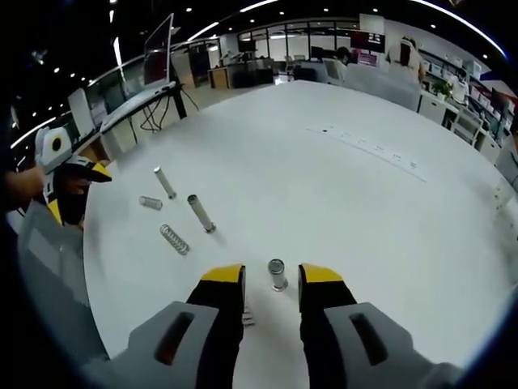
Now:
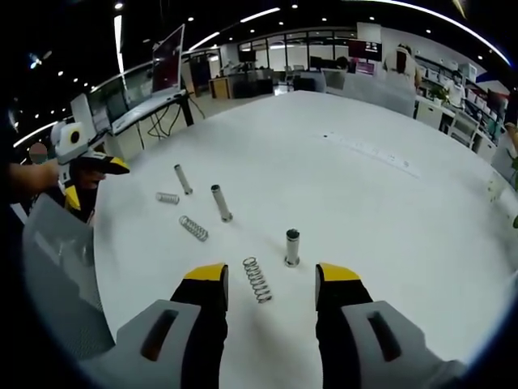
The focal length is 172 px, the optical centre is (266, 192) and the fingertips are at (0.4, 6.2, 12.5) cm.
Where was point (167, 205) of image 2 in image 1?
[151, 210]
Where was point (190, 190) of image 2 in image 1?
[174, 193]
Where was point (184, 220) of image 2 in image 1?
[164, 229]
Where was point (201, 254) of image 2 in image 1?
[182, 269]
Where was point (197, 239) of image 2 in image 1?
[178, 252]
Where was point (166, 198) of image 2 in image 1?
[149, 202]
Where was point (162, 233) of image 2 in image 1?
[144, 243]
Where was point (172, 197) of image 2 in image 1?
[155, 202]
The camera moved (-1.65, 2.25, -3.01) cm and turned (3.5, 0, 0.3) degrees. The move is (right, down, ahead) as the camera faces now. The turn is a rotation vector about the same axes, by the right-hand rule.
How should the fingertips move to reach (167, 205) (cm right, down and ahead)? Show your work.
Same point in image 1: (151, 210)
Lens distortion: too large to triangulate
Depth ≈ 27.0 cm
Right of the camera ≈ -17.5 cm
Down from the camera ≈ 2.4 cm
From the fingertips = (right, down, depth) − fingertips = (-17.5, 2.4, 27.0) − (0.4, 6.2, 12.5) = (-17.9, -3.8, 14.5) cm
If I closed now, would that point be between the fingertips? no
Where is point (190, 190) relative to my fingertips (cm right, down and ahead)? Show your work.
Same point in image 1: (174, 193)
Lens distortion: too large to triangulate
Depth ≈ 28.5 cm
Right of the camera ≈ -13.5 cm
Down from the camera ≈ -0.4 cm
From the fingertips = (right, down, depth) − fingertips = (-13.5, -0.4, 28.5) − (0.4, 6.2, 12.5) = (-13.9, -6.6, 16.0) cm
If I closed now, would that point be between the fingertips? no
